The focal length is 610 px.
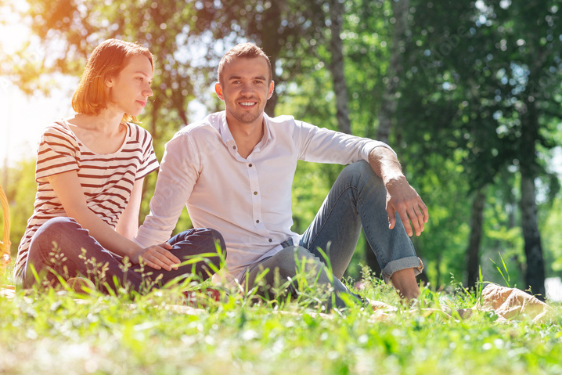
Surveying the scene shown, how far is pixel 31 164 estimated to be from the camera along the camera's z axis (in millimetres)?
29177

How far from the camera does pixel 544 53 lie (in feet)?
34.0

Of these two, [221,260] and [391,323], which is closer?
[391,323]

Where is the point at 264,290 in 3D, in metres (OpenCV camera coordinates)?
(-0.11, 0.65, 3.88)

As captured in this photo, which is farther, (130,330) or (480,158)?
(480,158)

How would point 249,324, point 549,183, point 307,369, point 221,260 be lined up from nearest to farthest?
point 307,369, point 249,324, point 221,260, point 549,183

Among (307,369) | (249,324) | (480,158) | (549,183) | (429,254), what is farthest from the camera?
(429,254)

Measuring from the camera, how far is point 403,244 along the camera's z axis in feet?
13.3

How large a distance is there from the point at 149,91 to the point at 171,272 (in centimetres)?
142

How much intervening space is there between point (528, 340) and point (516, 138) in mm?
7936

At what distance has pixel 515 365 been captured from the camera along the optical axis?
2.31 metres

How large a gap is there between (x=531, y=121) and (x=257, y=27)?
524 centimetres

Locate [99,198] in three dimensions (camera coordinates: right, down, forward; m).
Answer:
(-1.23, 0.07, 4.07)

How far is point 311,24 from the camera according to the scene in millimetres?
11869

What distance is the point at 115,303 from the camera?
284 centimetres

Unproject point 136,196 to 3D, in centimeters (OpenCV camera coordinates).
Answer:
(-103, 7, 431)

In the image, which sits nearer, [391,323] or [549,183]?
[391,323]

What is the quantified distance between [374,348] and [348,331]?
0.32 m

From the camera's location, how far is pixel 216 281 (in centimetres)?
378

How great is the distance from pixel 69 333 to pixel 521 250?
116ft

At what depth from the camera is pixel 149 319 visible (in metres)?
2.69

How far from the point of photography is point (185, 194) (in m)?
4.22

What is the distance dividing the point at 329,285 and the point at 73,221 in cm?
153
